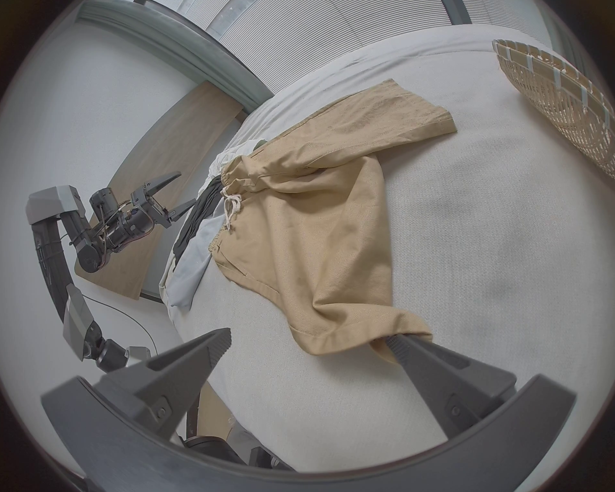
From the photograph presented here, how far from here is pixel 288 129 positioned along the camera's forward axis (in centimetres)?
37.5

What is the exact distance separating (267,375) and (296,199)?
0.719ft

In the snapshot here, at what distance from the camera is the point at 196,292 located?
1.152ft

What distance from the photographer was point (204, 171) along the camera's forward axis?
0.906 meters

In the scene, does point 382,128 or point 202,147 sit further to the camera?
point 202,147

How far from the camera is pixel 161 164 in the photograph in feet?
2.254

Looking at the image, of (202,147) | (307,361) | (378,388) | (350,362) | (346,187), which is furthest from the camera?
(202,147)

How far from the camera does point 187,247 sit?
0.432m

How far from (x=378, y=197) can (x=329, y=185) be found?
2.52 inches

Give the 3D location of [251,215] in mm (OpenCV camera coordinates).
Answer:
(-107, -58, 311)

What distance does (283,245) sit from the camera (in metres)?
0.175

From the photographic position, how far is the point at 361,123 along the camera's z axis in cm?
21.6

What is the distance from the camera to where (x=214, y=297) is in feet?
0.947

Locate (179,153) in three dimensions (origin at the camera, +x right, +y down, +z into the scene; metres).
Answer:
(-0.748, -0.543, 0.757)

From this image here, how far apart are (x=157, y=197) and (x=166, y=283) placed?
0.470 metres

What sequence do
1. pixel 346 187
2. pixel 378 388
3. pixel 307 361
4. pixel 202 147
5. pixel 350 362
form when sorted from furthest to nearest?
1. pixel 202 147
2. pixel 346 187
3. pixel 307 361
4. pixel 350 362
5. pixel 378 388

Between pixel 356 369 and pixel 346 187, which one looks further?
pixel 346 187

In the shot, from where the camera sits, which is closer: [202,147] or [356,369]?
[356,369]

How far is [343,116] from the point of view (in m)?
0.263

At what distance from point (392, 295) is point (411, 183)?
4.29 inches

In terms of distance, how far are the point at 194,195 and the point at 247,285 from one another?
92.1 cm

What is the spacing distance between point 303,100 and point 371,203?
0.542 meters

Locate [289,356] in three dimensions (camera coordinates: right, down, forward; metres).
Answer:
(-0.019, 0.113, 0.153)
